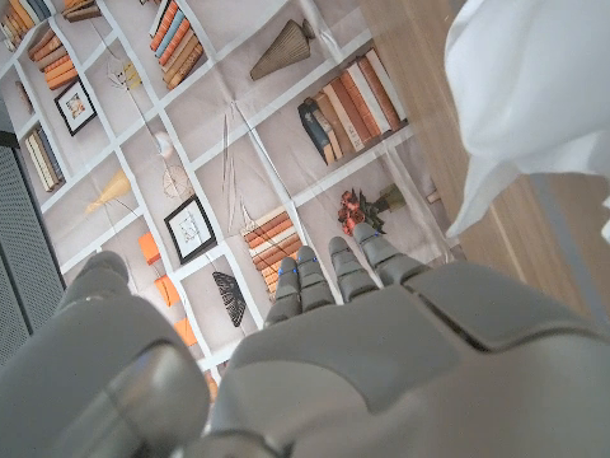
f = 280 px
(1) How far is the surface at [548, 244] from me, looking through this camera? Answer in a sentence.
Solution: Its depth is about 263 mm.
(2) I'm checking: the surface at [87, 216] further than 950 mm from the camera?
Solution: No
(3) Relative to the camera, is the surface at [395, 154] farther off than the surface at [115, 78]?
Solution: No
